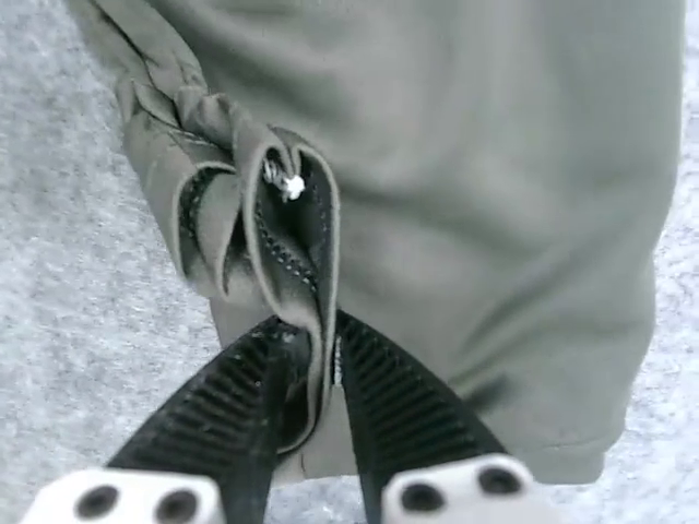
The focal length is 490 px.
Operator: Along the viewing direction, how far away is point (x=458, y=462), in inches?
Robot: 3.2 inches
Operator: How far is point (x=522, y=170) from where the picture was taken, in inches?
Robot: 5.7 inches
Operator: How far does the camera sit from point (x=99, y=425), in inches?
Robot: 8.2 inches
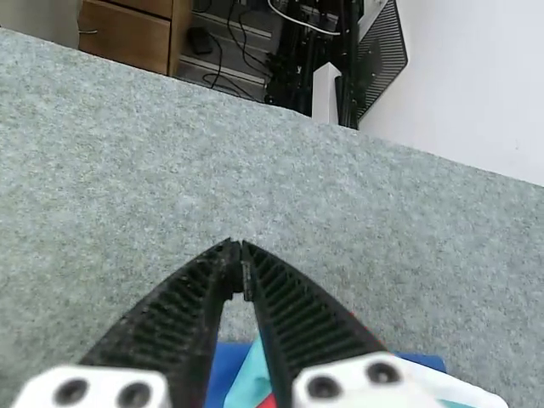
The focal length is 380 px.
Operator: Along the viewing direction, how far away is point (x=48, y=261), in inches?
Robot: 9.5 inches
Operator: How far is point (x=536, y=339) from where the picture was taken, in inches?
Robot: 11.7 inches
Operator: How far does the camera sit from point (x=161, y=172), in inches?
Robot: 11.2 inches
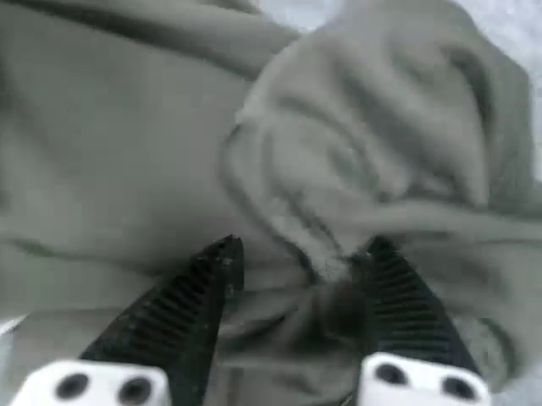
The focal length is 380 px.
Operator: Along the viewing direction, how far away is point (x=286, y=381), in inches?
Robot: 5.4 inches
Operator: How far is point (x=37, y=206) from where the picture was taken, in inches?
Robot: 5.1 inches
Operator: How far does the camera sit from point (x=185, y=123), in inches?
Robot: 4.9 inches
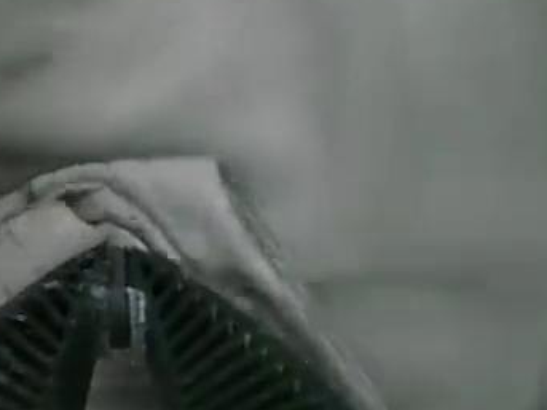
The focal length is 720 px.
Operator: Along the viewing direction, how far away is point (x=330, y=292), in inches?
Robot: 5.5 inches
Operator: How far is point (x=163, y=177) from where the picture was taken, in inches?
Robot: 4.9 inches
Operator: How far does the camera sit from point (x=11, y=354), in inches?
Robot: 3.9 inches
